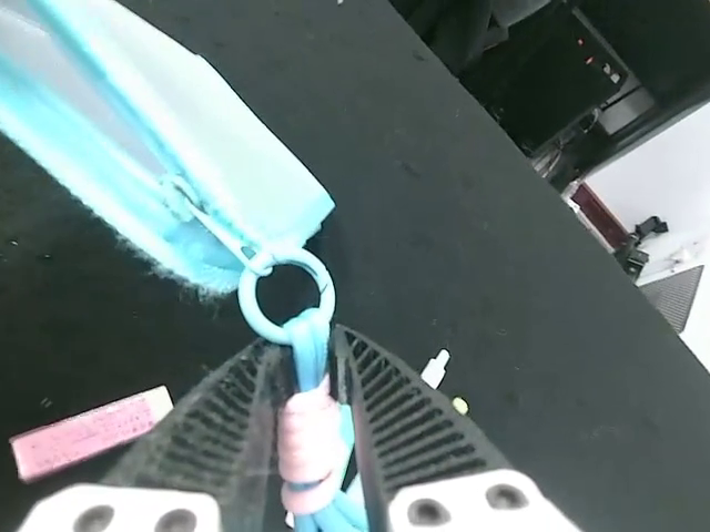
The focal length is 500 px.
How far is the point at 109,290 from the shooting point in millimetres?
239

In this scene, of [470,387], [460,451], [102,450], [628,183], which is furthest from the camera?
[628,183]

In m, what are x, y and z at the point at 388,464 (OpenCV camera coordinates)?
(0.007, 0.036, 0.088)

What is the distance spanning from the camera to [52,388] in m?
0.216

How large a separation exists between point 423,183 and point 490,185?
66 mm

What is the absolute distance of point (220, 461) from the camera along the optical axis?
8.6 centimetres

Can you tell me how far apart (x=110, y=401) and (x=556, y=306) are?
303 millimetres

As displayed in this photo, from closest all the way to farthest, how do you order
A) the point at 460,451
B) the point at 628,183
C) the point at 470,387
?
the point at 460,451 < the point at 470,387 < the point at 628,183

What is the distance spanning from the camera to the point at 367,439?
0.309 ft

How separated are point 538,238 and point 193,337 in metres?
0.274

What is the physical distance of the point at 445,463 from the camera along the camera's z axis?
85 mm

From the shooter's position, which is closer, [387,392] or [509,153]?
[387,392]

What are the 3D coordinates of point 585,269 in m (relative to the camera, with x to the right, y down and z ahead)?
(0.191, 0.009, 0.408)

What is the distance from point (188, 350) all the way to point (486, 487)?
19.6 cm

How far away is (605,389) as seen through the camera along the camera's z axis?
36.8 centimetres

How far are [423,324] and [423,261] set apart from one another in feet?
0.144

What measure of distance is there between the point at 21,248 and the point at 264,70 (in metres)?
0.182

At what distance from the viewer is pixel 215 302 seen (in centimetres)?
26.1

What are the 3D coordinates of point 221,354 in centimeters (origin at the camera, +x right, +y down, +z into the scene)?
(-6.4, 4.8, 25.3)

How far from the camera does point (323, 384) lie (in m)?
0.132

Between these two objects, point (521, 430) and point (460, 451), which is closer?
point (460, 451)

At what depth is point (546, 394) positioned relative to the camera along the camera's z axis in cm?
34.1
